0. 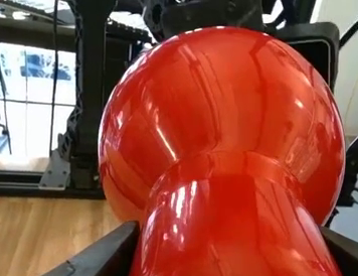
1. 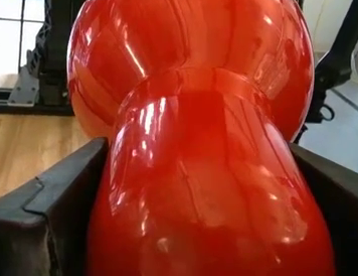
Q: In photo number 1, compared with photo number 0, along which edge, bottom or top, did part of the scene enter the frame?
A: Bottom
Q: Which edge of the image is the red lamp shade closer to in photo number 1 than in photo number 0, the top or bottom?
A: Top
